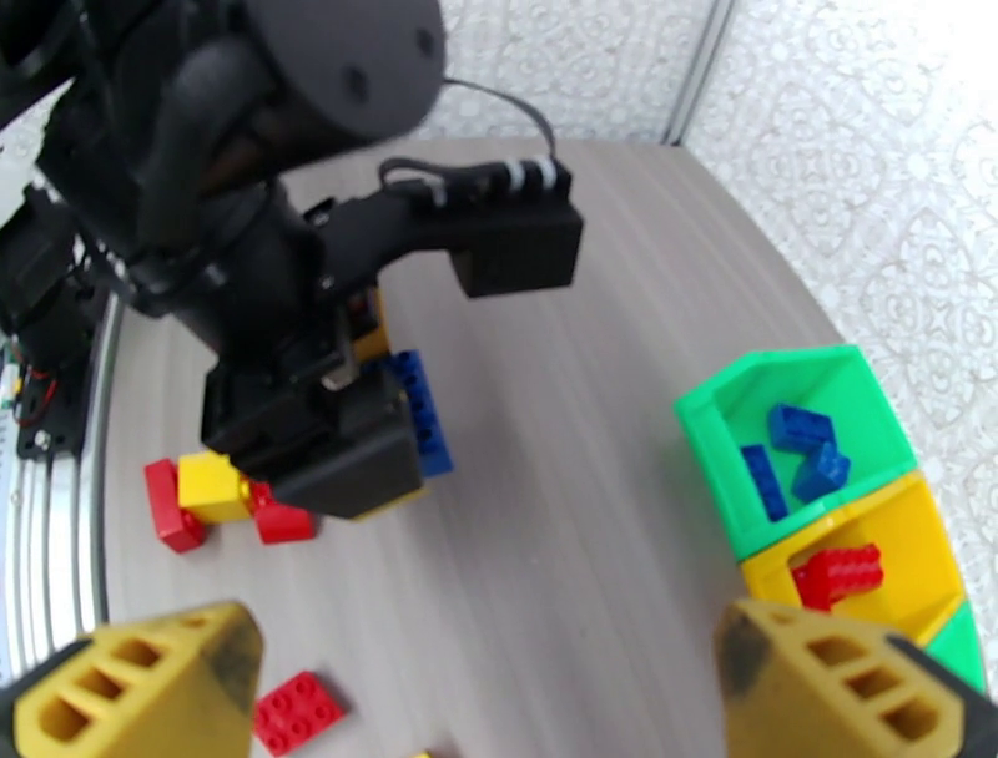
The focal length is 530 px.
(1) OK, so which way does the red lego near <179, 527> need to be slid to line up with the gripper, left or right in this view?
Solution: right
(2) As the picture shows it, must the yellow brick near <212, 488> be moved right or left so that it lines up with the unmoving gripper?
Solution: right
